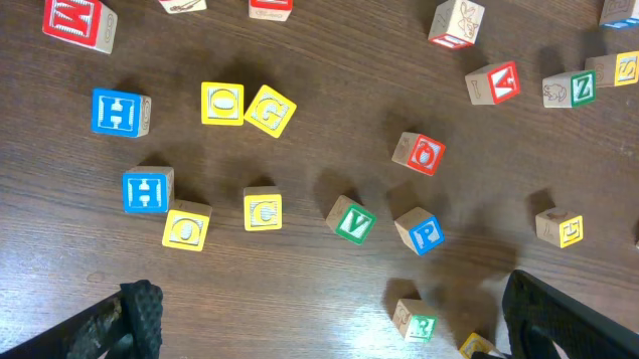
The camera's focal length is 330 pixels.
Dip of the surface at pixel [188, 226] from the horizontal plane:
0°
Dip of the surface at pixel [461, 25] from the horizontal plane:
0°
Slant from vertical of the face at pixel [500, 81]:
89°
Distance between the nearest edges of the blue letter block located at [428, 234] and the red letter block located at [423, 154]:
4 centimeters
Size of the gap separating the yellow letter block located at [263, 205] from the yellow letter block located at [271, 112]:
4 centimeters
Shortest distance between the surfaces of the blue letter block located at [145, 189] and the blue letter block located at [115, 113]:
2 centimeters
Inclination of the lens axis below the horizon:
72°
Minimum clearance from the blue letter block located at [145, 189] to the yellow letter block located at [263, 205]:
5 centimeters
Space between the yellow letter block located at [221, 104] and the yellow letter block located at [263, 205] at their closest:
5 centimeters
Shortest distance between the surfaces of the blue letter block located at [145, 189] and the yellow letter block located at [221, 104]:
4 centimeters
